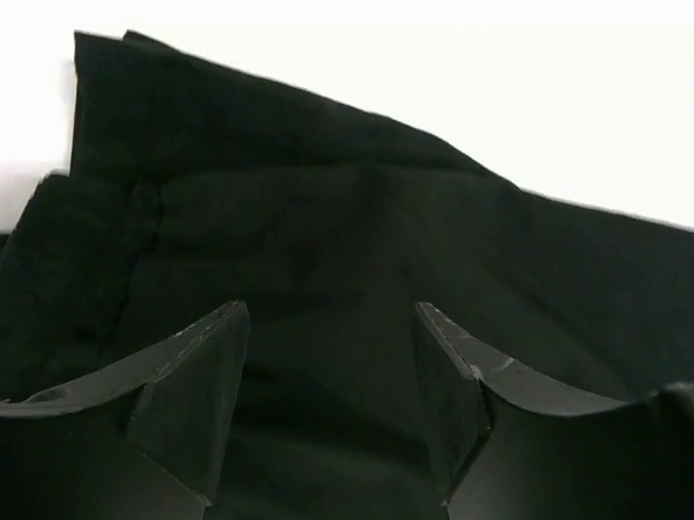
Tell me the distance between the camera and the spot at pixel (x=644, y=294).
[A] 35 centimetres
[B] 24 centimetres
[B]
Let me know how far beyond the spot at pixel (x=18, y=364) the spot at pixel (x=321, y=470) sits along the viewing direction.
[A] 14 centimetres
[B] 3 centimetres
[C] 7 centimetres
[B]
How far from the camera would you say the spot at pixel (x=282, y=342) is?
[A] 14 centimetres
[B] 28 centimetres
[C] 20 centimetres
[C]
need distance the spot at pixel (x=644, y=294) to the spot at pixel (x=310, y=398)
[A] 13 centimetres
[B] 18 centimetres
[C] 26 centimetres
[B]
Would you say the spot at pixel (x=518, y=372) sits under 4.3 centimetres away from the camera?
[A] No
[B] Yes
[A]
the spot at pixel (x=532, y=336) further than 14 centimetres from cam
[A] Yes
[B] No
[A]
